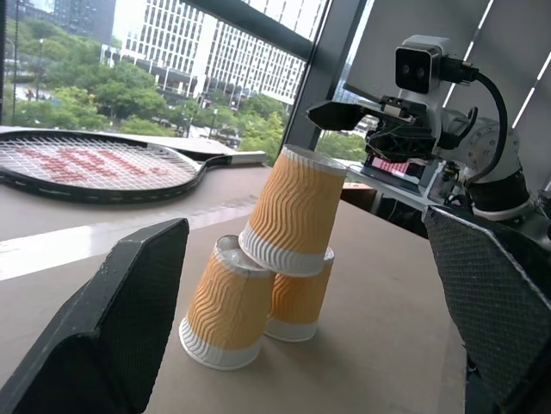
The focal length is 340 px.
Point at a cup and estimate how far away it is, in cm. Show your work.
Position in the image: (222, 325)
Endpoints: (207, 366), (253, 261)
Size in the image = √((253 − 207)² + (366 − 261)²) = 115 px
True size ≈ 8.7 cm
Distance from the camera = focal length × true size ÷ size in the image = 340 × 8.7 ÷ 115 = 25.7 cm
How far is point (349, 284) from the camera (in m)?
0.450
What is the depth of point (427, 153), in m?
0.338
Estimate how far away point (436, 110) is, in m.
0.352
